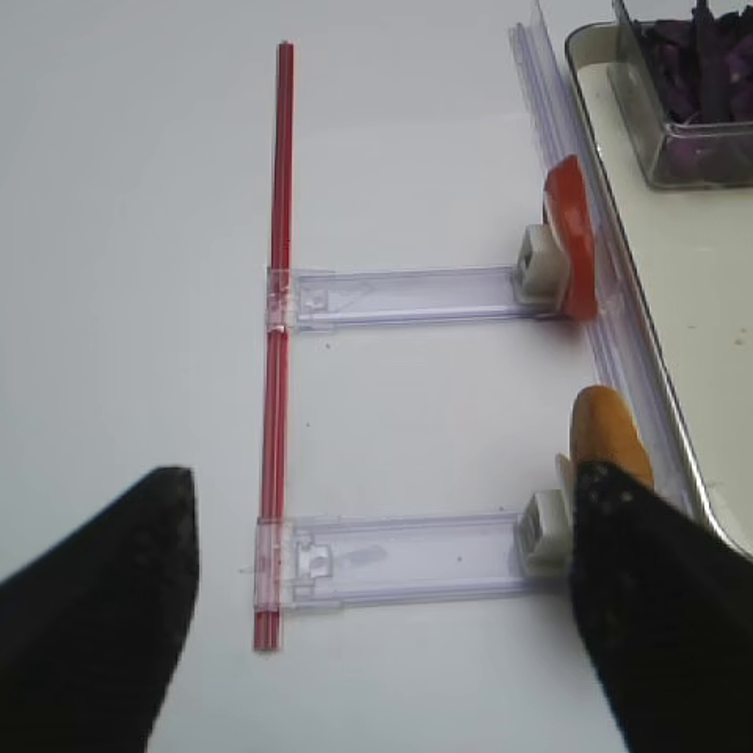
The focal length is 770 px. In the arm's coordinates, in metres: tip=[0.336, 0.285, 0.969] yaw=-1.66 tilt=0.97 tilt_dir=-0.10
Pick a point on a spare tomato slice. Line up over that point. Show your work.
Spare tomato slice: at (574, 254)
Where the gripper would land: (372, 725)
Gap right in the image ≈ 0.095 m
Gap up in the image ≈ 0.189 m
Image right, in the arm's axes = (cos(yaw), sin(yaw)) = (cos(-1.66), sin(-1.66)) = (-0.089, -0.996)
Image up, in the arm's axes = (-sin(yaw), cos(yaw)) = (0.996, -0.089)
Move = gap right · image right + gap up · image up = 0.095 · (-0.089, -0.996) + 0.189 · (0.996, -0.089) = (0.180, -0.111) m
Goal = tip + move = (0.336, 0.285) + (0.180, -0.111) = (0.516, 0.174) m
Distance to move = √(0.180² + (-0.111)²) = 0.211 m
Lined up already (within 0.02 m)? 0.211 ≥ 0.02, so no
